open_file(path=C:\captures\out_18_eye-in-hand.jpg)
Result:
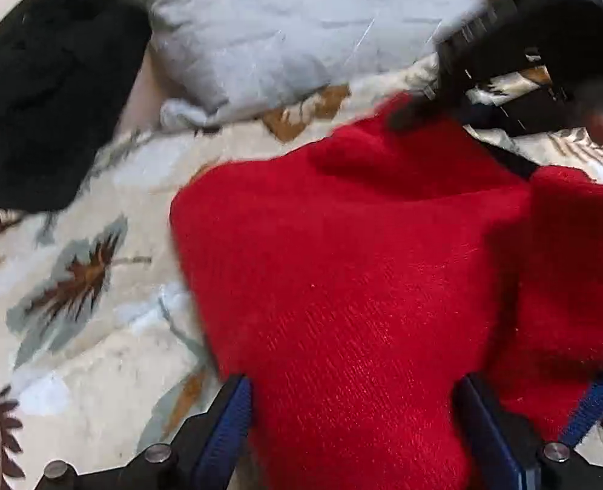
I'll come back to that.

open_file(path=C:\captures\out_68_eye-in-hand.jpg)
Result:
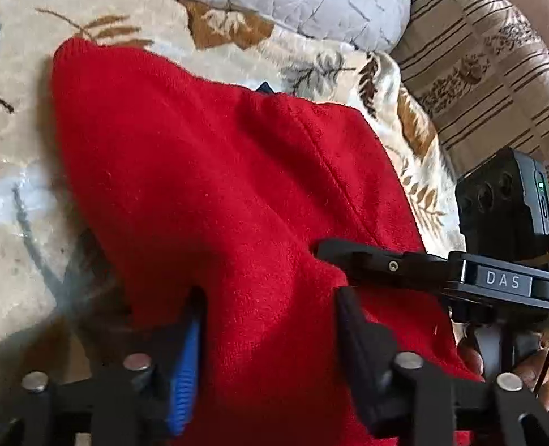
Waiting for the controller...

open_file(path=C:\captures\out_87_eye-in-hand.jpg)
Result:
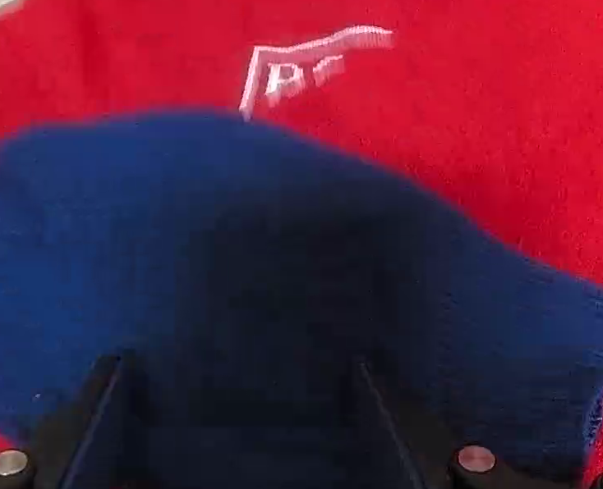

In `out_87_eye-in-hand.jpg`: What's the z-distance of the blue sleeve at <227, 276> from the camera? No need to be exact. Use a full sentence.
The z-distance from the camera to the blue sleeve at <227, 276> is 12 centimetres.
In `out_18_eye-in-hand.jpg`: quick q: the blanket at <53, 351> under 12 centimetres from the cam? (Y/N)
N
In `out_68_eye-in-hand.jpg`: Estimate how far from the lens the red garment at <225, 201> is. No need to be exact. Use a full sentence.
The depth of the red garment at <225, 201> is 13 centimetres.
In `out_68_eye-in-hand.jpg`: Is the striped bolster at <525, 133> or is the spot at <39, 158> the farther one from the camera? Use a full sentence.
Given the striped bolster at <525, 133> and the spot at <39, 158>, the farther one from the lens is the striped bolster at <525, 133>.
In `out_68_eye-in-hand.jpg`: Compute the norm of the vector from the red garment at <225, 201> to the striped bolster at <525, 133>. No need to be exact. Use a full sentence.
The real-world distance between the red garment at <225, 201> and the striped bolster at <525, 133> is approximately 61 centimetres.
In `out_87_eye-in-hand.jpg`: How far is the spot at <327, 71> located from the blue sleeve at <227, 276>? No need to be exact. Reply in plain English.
Straight-line distance, the spot at <327, 71> to the blue sleeve at <227, 276>: 8 centimetres.
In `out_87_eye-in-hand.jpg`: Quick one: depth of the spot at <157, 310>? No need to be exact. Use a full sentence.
The spot at <157, 310> has a depth from the camera of 12 centimetres.
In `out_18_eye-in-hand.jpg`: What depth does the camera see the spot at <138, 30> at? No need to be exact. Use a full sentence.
The photo places the spot at <138, 30> at a depth of 45 centimetres.
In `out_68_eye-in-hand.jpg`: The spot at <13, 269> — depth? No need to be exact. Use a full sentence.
The scene depth at the spot at <13, 269> is 12 centimetres.
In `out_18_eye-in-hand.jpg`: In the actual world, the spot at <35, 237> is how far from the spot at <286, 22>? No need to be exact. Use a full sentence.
From the spot at <35, 237> to the spot at <286, 22> it is 38 centimetres.
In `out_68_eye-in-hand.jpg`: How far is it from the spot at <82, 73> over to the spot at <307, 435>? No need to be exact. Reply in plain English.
Straight-line distance, the spot at <82, 73> to the spot at <307, 435>: 19 centimetres.
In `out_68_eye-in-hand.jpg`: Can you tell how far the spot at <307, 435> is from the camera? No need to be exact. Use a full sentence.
The spot at <307, 435> appears at a camera distance of 9 centimetres.
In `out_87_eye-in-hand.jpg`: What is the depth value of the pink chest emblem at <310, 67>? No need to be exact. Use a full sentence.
Seen from the camera, the pink chest emblem at <310, 67> lies at a depth of 17 centimetres.
